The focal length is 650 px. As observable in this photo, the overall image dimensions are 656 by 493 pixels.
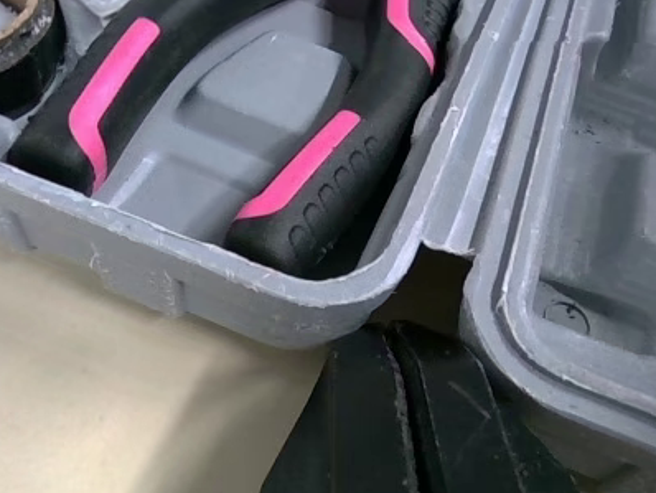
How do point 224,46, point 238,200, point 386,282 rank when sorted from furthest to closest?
point 224,46 > point 238,200 > point 386,282

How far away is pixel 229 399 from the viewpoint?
9.2cm

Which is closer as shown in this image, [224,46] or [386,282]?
[386,282]

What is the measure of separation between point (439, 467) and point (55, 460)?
0.175 feet

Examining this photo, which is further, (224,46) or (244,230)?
(224,46)

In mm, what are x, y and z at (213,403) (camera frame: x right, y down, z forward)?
(-16, 22, 92)

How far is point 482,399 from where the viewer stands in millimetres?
72

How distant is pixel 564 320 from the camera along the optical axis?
0.10 m

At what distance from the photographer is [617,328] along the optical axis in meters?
0.10

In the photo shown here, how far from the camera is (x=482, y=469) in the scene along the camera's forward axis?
61mm

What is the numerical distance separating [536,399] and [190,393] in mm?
47

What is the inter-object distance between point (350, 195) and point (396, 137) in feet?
0.05

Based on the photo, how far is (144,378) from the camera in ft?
0.30

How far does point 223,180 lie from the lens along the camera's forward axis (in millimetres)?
106

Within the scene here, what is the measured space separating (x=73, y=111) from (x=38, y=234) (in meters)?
0.02

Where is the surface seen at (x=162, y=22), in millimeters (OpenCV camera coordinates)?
(-27, -37, 109)

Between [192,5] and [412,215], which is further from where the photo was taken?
[192,5]

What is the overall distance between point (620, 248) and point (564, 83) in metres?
0.03

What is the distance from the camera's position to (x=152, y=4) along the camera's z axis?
11.0 cm

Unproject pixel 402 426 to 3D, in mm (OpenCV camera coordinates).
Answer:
(8, 19, 68)

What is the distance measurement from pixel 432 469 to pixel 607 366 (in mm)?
32

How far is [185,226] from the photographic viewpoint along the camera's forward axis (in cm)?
9.9

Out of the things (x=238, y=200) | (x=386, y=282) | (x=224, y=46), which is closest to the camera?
(x=386, y=282)
